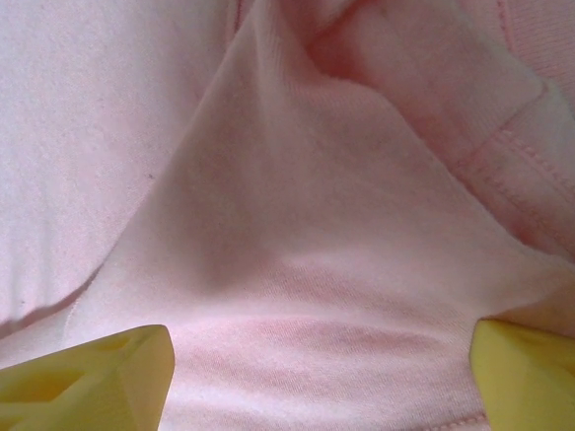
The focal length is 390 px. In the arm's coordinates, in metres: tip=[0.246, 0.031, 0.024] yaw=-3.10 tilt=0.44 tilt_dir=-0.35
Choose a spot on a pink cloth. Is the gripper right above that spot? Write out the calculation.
Pink cloth: pixel (378, 184)
Where the gripper would land: (335, 321)
Error right in the image ≈ 0.012 m
Error up in the image ≈ 0.039 m
Image right, in the arm's axes = (cos(yaw), sin(yaw)) = (cos(-3.10), sin(-3.10)) = (-0.999, -0.042)
Image up, in the arm's axes = (-sin(yaw), cos(yaw)) = (0.042, -0.999)
Move = error right × image right + error up × image up = 0.012 × (-0.999, -0.042) + 0.039 × (0.042, -0.999) = (-0.010, -0.039) m
New position = tip + move = (0.246, 0.031) + (-0.010, -0.039) = (0.236, -0.008) m
Length of the move = √((-0.010)² + (-0.039)²) = 0.040 m
Lined up (within 0.02 m)? 0.040 ≥ 0.02, so no
